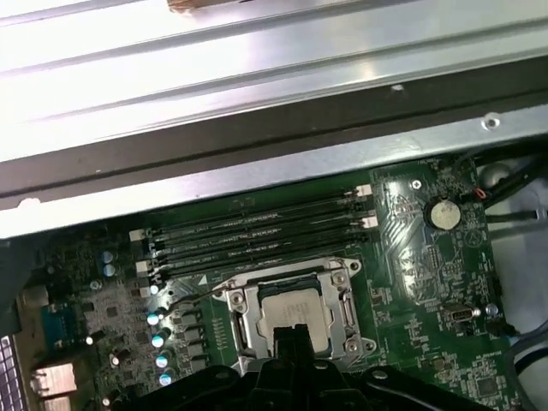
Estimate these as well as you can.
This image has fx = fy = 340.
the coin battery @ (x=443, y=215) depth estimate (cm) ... 22.6
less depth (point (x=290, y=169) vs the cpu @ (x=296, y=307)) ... point (x=290, y=169)
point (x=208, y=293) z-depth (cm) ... 22.9
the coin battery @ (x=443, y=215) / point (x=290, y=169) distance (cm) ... 18.2
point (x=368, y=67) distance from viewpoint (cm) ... 25.9
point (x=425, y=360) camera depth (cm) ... 23.1
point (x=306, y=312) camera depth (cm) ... 22.3
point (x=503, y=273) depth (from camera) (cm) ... 24.6
